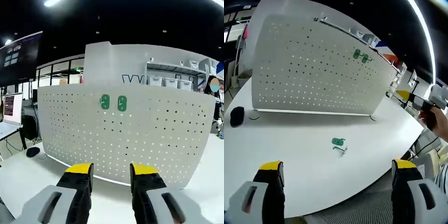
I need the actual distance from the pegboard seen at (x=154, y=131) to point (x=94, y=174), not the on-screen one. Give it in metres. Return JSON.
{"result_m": 0.303}
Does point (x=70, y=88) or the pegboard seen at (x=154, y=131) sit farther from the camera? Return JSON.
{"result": "point (x=70, y=88)"}
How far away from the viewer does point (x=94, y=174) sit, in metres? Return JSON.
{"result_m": 0.385}
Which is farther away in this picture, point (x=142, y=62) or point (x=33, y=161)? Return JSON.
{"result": "point (x=142, y=62)"}
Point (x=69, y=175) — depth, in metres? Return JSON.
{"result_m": 0.070}
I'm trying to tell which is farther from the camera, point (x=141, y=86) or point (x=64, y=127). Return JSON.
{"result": "point (x=64, y=127)"}
